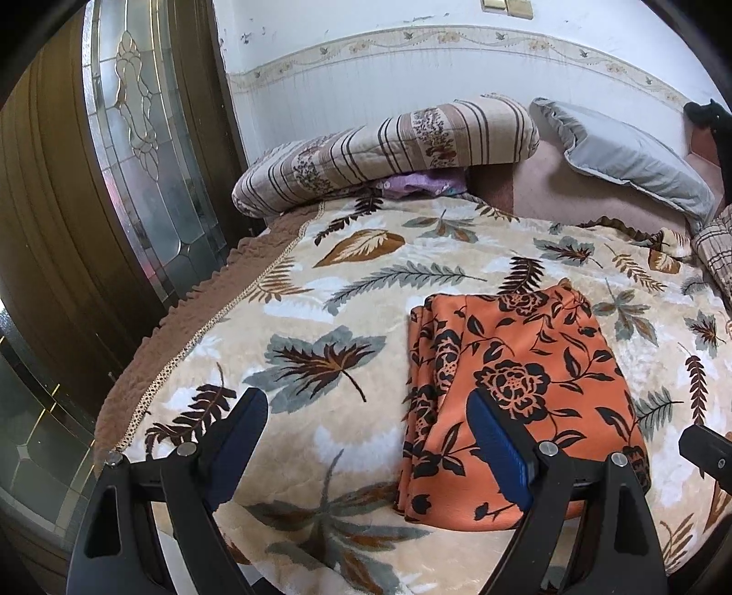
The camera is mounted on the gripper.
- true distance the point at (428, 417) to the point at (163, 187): 94.3 cm
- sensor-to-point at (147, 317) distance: 65.8 cm
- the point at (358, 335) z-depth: 34.8 cm
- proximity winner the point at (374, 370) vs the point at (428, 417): The point at (428, 417)
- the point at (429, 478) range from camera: 15.6 cm
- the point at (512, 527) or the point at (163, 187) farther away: The point at (163, 187)
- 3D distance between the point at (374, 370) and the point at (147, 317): 75.4 cm
